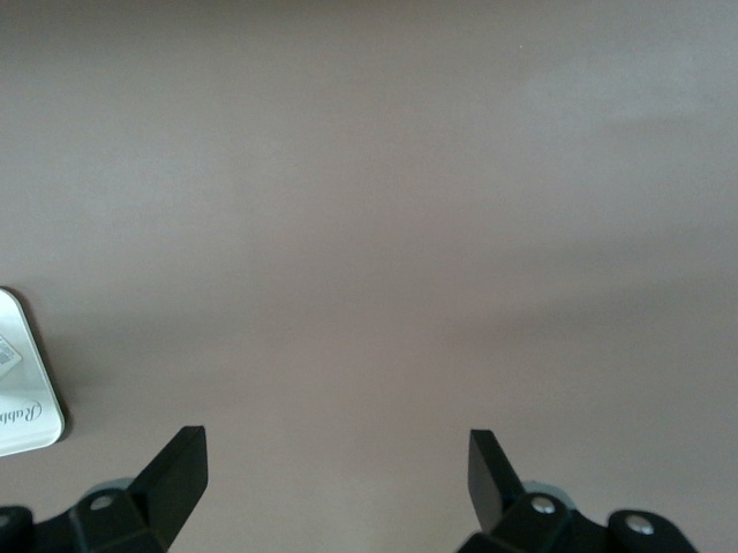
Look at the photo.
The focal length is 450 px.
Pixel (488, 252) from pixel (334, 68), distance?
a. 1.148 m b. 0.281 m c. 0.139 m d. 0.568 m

b. 0.281 m

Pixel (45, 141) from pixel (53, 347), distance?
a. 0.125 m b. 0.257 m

b. 0.257 m

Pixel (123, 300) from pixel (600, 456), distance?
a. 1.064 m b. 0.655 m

b. 0.655 m

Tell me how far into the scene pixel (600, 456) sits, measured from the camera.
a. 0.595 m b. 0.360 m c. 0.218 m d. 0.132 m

a. 0.595 m

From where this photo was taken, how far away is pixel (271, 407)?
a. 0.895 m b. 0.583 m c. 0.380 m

b. 0.583 m

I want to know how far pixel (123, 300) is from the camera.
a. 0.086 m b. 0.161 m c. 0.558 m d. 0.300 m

c. 0.558 m

